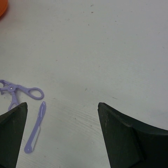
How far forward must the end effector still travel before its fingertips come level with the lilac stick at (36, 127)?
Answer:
3.9 cm
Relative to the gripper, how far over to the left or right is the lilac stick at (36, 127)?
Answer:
left by 5.1 cm
